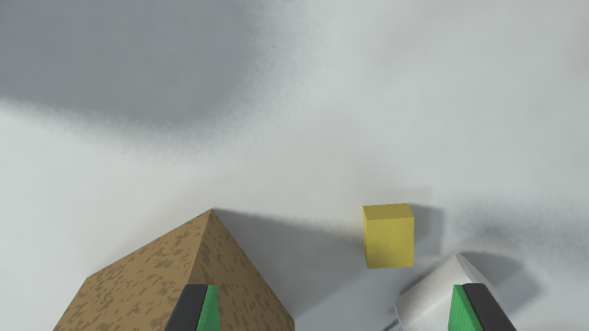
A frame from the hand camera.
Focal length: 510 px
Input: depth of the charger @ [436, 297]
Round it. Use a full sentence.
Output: The estimated depth of the charger @ [436, 297] from the camera is 9 inches.
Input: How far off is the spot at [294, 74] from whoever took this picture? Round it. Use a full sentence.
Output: By my estimate, the spot at [294, 74] is 8 inches from the camera.
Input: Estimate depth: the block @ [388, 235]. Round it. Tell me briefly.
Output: The camera is separated from the block @ [388, 235] by 9 inches.
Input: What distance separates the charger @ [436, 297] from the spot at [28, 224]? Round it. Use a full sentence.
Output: distance from the charger @ [436, 297] to the spot at [28, 224] is roughly 8 inches
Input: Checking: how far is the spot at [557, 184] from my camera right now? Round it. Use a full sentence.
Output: Along the camera's viewing axis, the spot at [557, 184] is 9 inches out.
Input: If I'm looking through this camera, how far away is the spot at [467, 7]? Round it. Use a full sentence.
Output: Looking through the camera, the spot at [467, 7] is about 8 inches away.
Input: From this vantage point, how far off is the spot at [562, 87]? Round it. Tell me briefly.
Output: The spot at [562, 87] sits 9 inches from the camera.
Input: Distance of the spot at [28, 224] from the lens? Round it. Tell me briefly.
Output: The spot at [28, 224] sits 9 inches from the camera.
